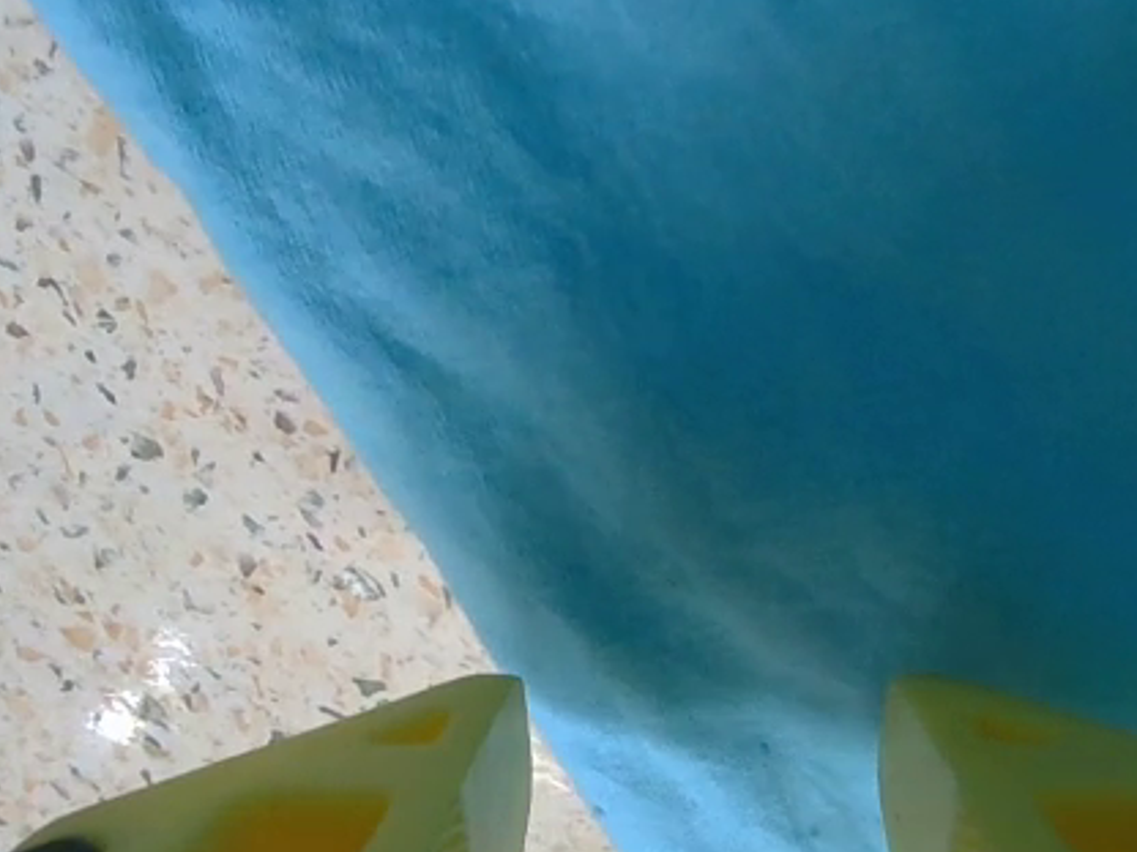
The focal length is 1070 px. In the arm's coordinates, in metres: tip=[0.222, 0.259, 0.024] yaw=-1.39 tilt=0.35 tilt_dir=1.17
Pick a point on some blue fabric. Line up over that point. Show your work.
Blue fabric: pixel (886, 170)
Going straight down, the gripper lands at: (733, 664)
Error right in the image ≈ 0.013 m
Error up in the image ≈ 0.047 m
Image right, in the arm's axes = (cos(yaw), sin(yaw)) = (cos(-1.39), sin(-1.39)) = (0.180, -0.984)
Image up, in the arm's axes = (-sin(yaw), cos(yaw)) = (0.984, 0.180)
Move = error right × image right + error up × image up = 0.013 × (0.180, -0.984) + 0.047 × (0.984, 0.180) = (0.049, -0.004) m
Target = tip + move = (0.222, 0.259) + (0.049, -0.004) = (0.271, 0.255) m
Distance to move = √(0.049² + (-0.004)²) = 0.049 m
Lined up before the move (within 0.02 m)? 0.049 ≥ 0.02, so no
